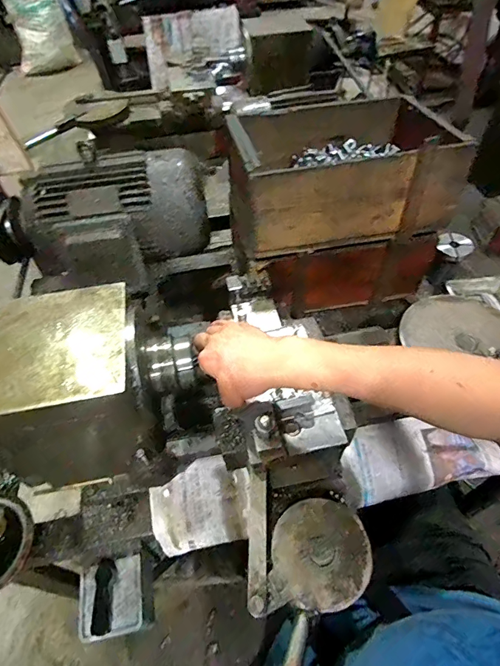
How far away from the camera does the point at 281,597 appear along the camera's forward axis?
0.390 meters

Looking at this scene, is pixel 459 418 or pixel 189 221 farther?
pixel 189 221

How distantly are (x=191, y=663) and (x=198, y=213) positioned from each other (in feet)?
3.779

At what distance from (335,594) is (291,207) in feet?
1.646

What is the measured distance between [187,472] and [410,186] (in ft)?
1.860

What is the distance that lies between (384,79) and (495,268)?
116.1 centimetres

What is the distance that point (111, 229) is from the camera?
615 mm

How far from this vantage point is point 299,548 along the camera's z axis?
0.413 meters

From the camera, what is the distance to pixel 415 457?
0.613 metres

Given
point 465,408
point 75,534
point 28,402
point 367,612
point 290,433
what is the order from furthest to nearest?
point 75,534 → point 367,612 → point 290,433 → point 28,402 → point 465,408

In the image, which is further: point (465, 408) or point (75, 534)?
point (75, 534)

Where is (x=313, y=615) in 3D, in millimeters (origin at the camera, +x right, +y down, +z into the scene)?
(60, 269, 383)

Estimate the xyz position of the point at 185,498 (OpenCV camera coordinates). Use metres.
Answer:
(-0.097, 0.248, 0.596)

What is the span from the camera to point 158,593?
1137mm

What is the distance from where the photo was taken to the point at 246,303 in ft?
2.097

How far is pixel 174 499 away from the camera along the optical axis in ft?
1.952

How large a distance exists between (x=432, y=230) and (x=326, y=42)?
0.810m

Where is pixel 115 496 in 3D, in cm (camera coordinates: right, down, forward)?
(-20.9, 25.3, 61.1)

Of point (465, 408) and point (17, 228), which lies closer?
point (465, 408)

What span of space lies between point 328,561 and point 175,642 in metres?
0.951

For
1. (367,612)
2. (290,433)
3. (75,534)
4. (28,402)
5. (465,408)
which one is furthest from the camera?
(75,534)

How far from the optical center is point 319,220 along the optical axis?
0.643 m

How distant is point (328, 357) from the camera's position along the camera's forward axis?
0.371 metres
